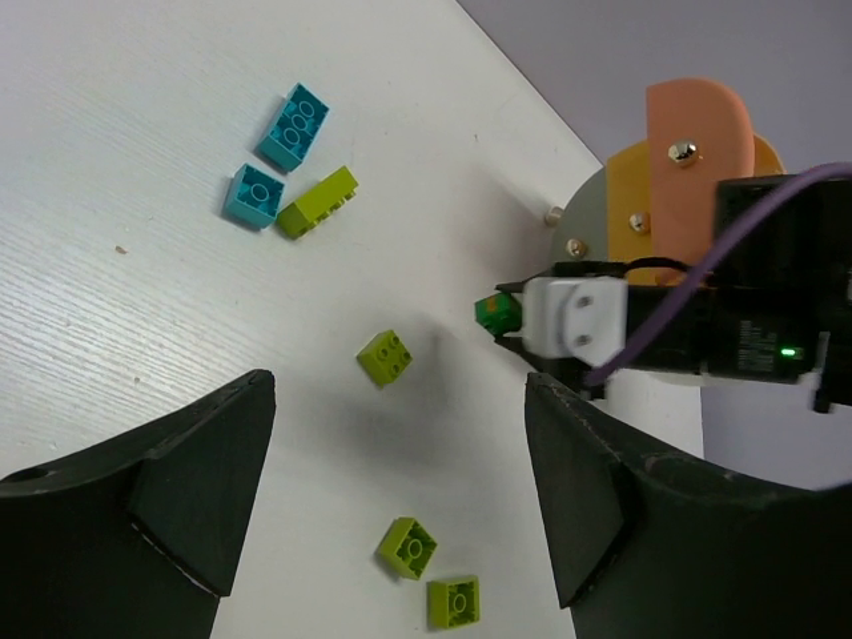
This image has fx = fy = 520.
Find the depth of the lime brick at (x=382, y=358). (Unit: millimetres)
408 mm
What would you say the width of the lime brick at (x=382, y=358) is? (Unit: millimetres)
37 mm
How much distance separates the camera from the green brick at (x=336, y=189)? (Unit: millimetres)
402 mm
